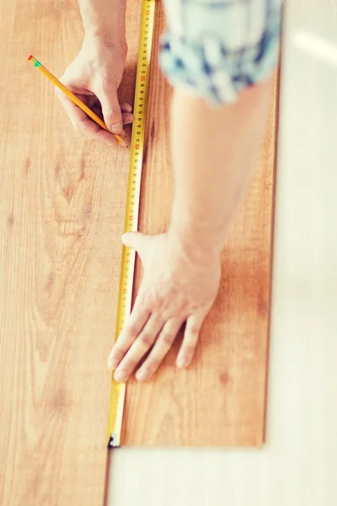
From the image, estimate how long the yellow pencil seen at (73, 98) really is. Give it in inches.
Around 7.0 inches long.
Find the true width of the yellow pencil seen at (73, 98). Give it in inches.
Looks like 0.3 inches.
